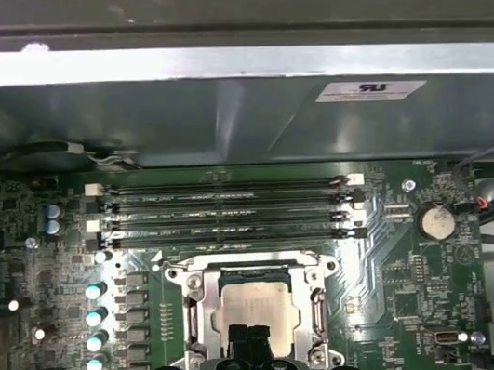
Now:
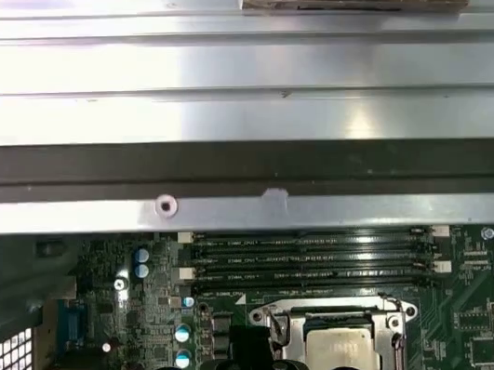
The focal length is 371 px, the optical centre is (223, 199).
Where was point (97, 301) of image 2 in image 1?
[8, 261]
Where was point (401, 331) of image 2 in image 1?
[320, 285]
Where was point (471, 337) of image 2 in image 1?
[393, 291]
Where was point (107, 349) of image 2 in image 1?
[14, 307]
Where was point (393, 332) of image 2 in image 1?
[312, 286]
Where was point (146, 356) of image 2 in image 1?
[59, 316]
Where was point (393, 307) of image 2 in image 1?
[313, 261]
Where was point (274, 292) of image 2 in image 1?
[190, 248]
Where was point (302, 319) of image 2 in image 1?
[217, 273]
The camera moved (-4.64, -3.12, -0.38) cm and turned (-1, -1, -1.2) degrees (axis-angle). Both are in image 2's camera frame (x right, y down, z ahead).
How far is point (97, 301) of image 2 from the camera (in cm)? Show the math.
Same point in image 1: (8, 261)
Lens distortion: small
Without the rotation = (8, 261) rotated by (1, 1, 1.2) degrees = (16, 249)
Shift in x = 16 − 97 = -81 px
Pixels from centre = 16 − 223 = -207 px
Depth = (focal length × move right − pixels from centre × move ahead) / shift = (371 × (-4.64) − (-207) × (-0.38)) / (-81) = (-1721.44 − 78.66) / (-81) = -1800.1 / (-81) = 22.2 cm
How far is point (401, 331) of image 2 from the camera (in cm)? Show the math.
Same point in image 1: (320, 285)
Lens distortion: small
Without the rotation = (320, 285) rotated by (1, 1, 1.2) degrees = (325, 281)
Shift in x = 325 − 401 = -76 px
Pixels from centre = 325 − 223 = 102 px
Depth = (focal length × move right − pixels from centre × move ahead) / shift = (371 × (-4.64) − 102 × (-0.38)) / (-76) = (-1721.44 − (-38.76)) / (-76) = -1682.68 / (-76) = 22.1 cm
